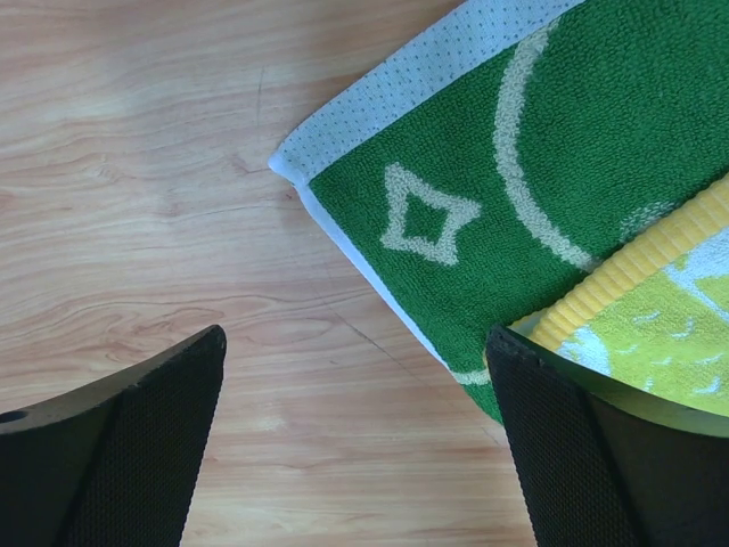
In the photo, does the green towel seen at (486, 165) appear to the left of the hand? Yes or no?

No

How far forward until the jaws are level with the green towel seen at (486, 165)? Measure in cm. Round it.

4

